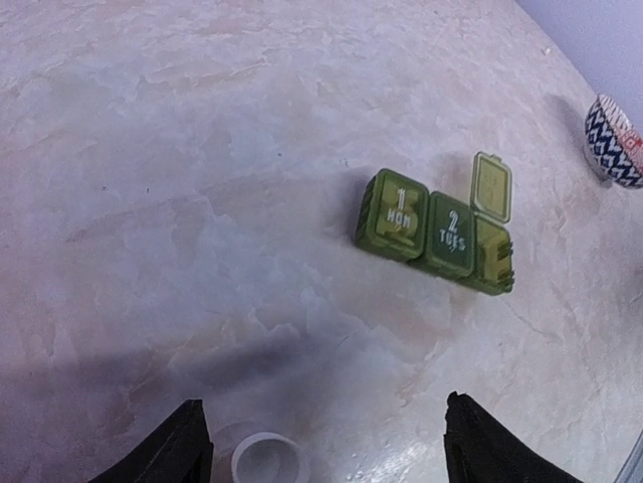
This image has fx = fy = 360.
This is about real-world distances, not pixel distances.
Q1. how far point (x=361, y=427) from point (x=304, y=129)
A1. The straight-line distance between point (x=361, y=427) and point (x=304, y=129) is 15.5 centimetres.

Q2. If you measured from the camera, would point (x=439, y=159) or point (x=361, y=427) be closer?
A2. Of point (x=439, y=159) and point (x=361, y=427), the lower depth value goes to point (x=361, y=427).

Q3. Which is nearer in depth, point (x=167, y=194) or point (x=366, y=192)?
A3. Of point (x=167, y=194) and point (x=366, y=192), nearest the camera position is point (x=167, y=194).

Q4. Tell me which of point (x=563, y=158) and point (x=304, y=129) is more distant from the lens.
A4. In terms of distance to the camera, between point (x=563, y=158) and point (x=304, y=129) the larger belongs to point (x=563, y=158).

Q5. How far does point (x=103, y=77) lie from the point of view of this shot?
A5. In this image, the depth of point (x=103, y=77) is roughly 16.6 centimetres.

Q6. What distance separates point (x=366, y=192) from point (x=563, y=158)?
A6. Measured point to point, point (x=366, y=192) and point (x=563, y=158) are 24.7 centimetres apart.

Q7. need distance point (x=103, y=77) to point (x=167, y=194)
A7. Point (x=103, y=77) and point (x=167, y=194) sit about 9.5 centimetres from each other.

